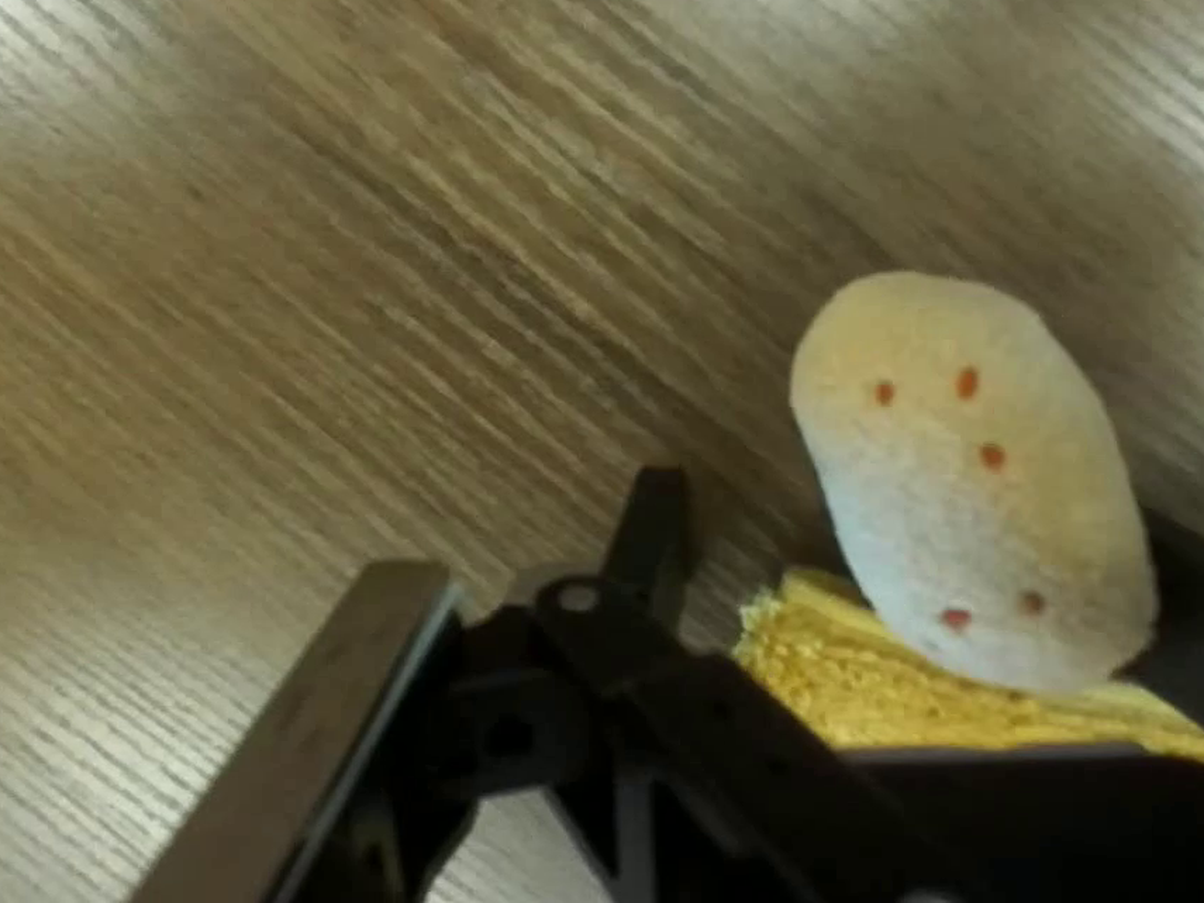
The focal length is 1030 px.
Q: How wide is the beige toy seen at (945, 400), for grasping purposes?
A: 3.8 centimeters.
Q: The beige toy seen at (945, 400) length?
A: 5.7 centimeters.
